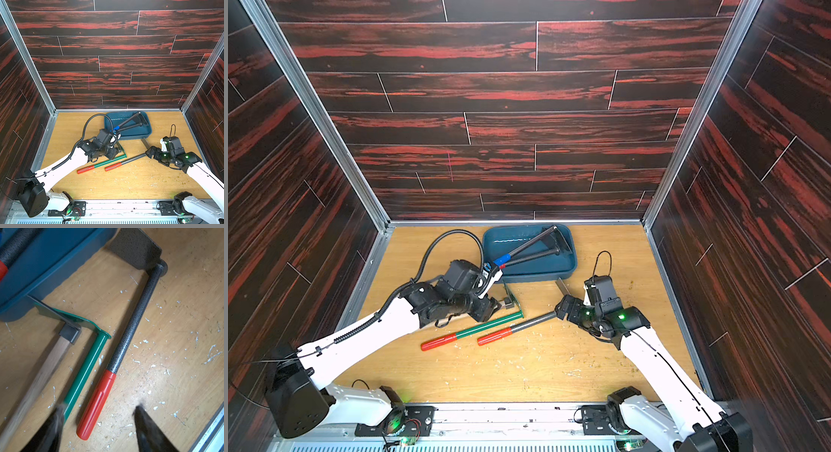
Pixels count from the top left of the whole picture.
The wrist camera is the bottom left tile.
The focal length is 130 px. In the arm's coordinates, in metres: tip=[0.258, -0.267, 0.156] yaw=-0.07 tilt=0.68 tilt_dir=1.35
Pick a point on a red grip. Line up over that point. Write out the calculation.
Red grip: pixel (97, 404)
Where the gripper would land: (85, 385)
Gap right in the image ≈ 0.019 m
Gap up in the image ≈ -0.027 m
Image right, in the arm's axes = (cos(yaw), sin(yaw)) = (cos(-0.07), sin(-0.07)) = (0.998, -0.070)
Image up, in the arm's axes = (-sin(yaw), cos(yaw)) = (0.070, 0.998)
Move = gap right * image right + gap up * image up = 0.019 * (0.998, -0.070) + (-0.027) * (0.070, 0.998) = (0.017, -0.028) m
New position = tip + move = (0.258, -0.267) + (0.017, -0.028) = (0.275, -0.295) m
Length of the move = sqrt(0.017^2 + (-0.028)^2) = 0.033 m
Lined up before the move (within 0.02 m)? 0.033 >= 0.02, so no
